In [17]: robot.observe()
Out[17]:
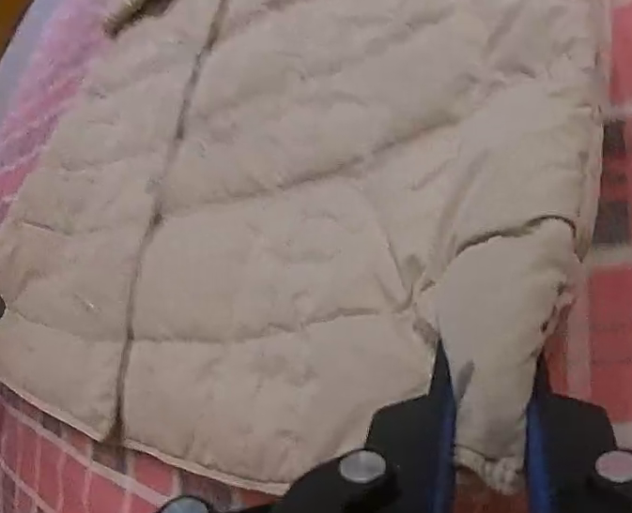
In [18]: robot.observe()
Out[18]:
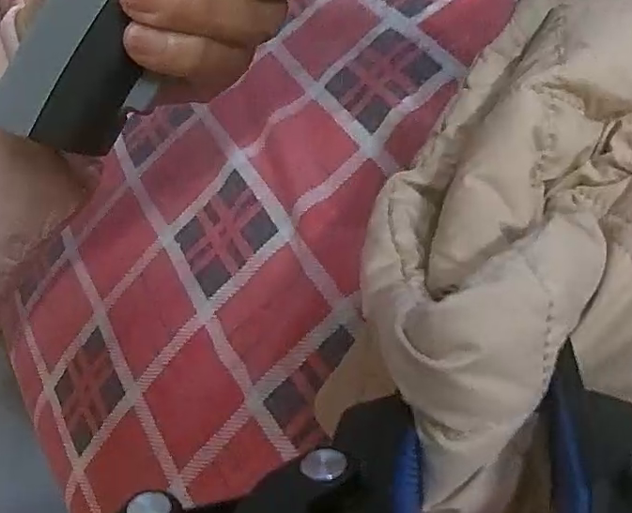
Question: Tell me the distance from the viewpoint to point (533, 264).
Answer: 4 inches.

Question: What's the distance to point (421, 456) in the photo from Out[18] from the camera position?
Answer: 4 inches.

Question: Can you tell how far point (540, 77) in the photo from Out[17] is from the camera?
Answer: 7 inches.

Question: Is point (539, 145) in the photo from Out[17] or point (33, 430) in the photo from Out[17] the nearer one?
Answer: Point (539, 145) in the photo from Out[17].

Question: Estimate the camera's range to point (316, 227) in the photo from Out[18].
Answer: 9 inches.

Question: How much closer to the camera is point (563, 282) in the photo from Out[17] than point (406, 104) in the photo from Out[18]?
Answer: 5 inches.

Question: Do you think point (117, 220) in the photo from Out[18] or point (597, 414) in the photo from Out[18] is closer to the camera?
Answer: Point (597, 414) in the photo from Out[18].

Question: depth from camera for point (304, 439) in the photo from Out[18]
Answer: 8 inches.

